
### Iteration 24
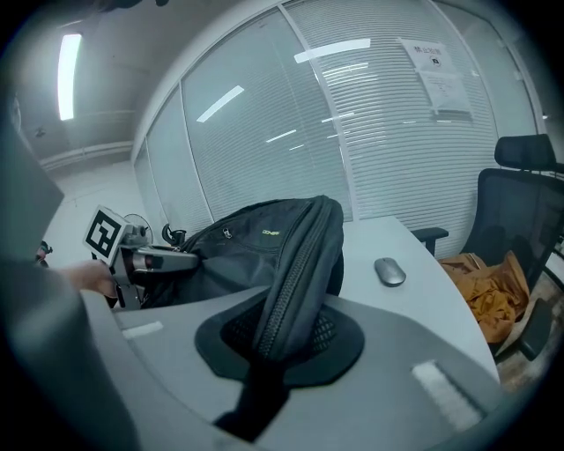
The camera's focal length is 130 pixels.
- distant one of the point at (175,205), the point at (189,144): point at (175,205)

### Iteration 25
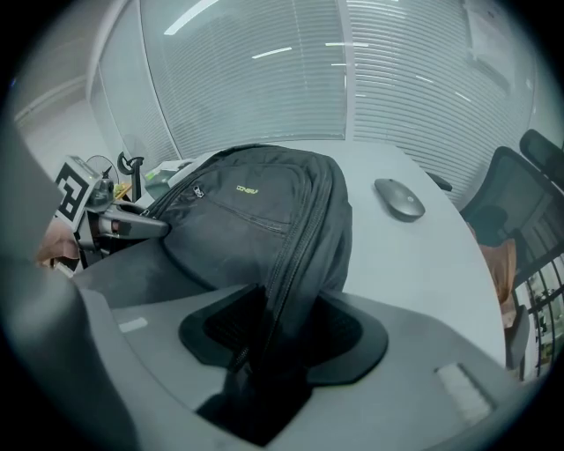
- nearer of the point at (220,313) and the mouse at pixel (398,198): point at (220,313)
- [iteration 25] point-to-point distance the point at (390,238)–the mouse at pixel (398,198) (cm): 6.7
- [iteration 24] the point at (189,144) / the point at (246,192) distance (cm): 73.1
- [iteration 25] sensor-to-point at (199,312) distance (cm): 5.6
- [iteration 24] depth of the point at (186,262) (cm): 17.4
